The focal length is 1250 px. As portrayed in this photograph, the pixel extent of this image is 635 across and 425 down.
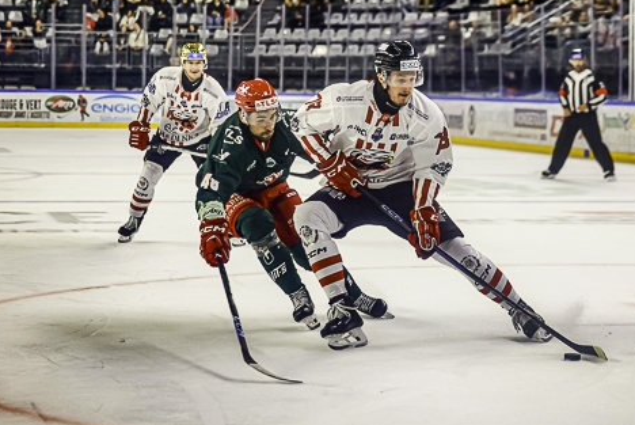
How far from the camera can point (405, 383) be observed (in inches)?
187

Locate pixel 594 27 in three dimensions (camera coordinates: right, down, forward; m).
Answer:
(3.99, -2.65, 17.74)

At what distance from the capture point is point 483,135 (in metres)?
21.4

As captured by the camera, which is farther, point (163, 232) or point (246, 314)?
point (163, 232)

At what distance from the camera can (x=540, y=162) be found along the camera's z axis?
58.4 ft

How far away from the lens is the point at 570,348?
5334mm

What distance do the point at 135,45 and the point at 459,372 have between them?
19.4m

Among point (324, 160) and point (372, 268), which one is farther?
point (372, 268)

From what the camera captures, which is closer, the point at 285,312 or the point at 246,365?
the point at 246,365

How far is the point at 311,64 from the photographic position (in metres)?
23.0

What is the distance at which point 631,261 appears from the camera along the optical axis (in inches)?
319

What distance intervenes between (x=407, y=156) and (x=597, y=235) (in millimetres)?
4057

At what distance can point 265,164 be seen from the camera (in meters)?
6.04

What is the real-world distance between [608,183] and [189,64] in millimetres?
6595

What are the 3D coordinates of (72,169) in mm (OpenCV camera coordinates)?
(-3029, -541, 15674)

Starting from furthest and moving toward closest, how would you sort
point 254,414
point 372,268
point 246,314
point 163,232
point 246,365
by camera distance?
1. point 163,232
2. point 372,268
3. point 246,314
4. point 246,365
5. point 254,414

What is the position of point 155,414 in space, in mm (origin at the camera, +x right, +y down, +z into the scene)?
(-548, 684, 4301)

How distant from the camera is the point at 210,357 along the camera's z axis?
5.24 m

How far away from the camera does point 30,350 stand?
17.5 ft

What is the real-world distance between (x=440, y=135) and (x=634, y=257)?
3.00 metres

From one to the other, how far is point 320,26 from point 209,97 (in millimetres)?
13805

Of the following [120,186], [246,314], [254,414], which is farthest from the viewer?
[120,186]

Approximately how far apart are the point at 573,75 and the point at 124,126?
12.4m
